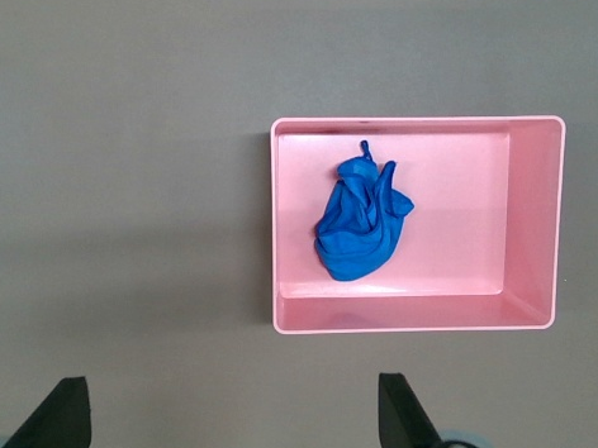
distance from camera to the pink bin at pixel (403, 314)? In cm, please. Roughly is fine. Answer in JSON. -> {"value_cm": 62}
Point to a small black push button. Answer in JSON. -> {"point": null}
